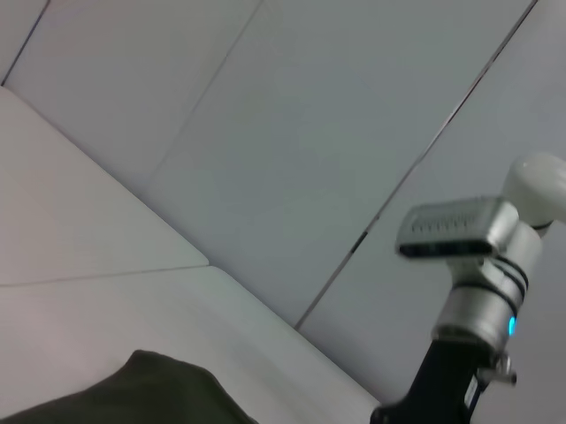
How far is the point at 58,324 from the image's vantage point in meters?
0.497

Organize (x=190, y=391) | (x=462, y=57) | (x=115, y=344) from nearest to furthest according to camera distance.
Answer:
(x=190, y=391) → (x=115, y=344) → (x=462, y=57)

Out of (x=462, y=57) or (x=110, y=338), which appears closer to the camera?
(x=110, y=338)

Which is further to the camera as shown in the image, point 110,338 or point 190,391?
point 110,338

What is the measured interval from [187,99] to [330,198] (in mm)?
306

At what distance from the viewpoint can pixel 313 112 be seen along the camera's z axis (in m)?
0.866

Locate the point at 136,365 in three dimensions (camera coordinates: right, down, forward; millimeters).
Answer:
(-115, 124, 446)

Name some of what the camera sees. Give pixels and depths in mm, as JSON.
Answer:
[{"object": "shirt", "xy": [133, 392], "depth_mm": 416}]

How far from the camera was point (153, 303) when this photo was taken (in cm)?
64.3

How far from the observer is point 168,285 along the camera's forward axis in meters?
0.714

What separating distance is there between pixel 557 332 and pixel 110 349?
1.965ft

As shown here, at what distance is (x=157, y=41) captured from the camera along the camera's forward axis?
3.120 feet

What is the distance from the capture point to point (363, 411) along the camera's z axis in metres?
0.739

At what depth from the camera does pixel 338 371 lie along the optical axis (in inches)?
31.93

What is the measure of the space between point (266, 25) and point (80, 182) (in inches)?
15.50

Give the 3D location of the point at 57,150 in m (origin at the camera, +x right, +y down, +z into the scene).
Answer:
(-0.370, -0.109, 0.918)

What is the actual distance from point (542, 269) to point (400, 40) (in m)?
0.396

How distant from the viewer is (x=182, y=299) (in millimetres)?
702
